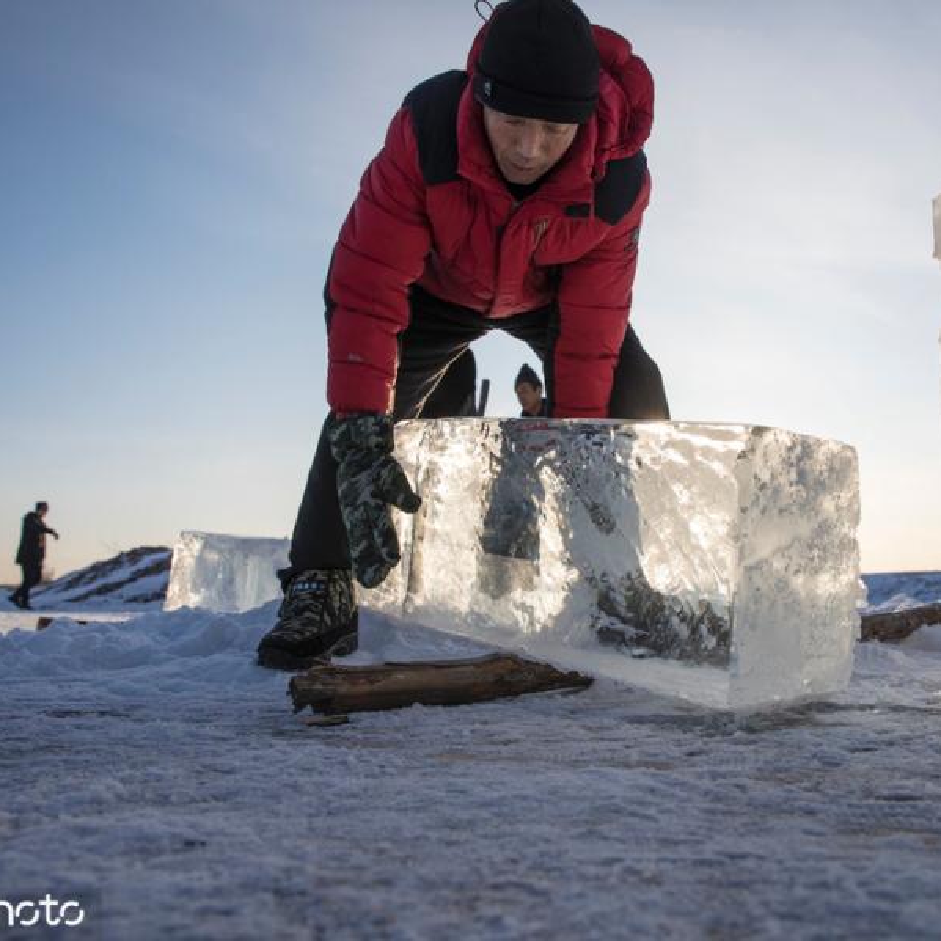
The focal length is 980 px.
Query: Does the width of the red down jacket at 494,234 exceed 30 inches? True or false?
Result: False
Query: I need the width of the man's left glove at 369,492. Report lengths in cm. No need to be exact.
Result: 13 centimeters
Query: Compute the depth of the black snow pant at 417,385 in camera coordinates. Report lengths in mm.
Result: 2077 millimeters
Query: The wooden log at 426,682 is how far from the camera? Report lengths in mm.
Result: 1371 millimeters
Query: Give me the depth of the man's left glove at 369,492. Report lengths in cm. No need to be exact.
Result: 165 centimeters
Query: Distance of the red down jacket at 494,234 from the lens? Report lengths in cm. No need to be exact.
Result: 174 centimeters
